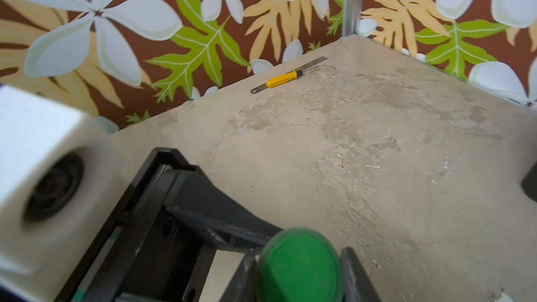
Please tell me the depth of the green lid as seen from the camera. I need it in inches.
Around 3.3 inches.
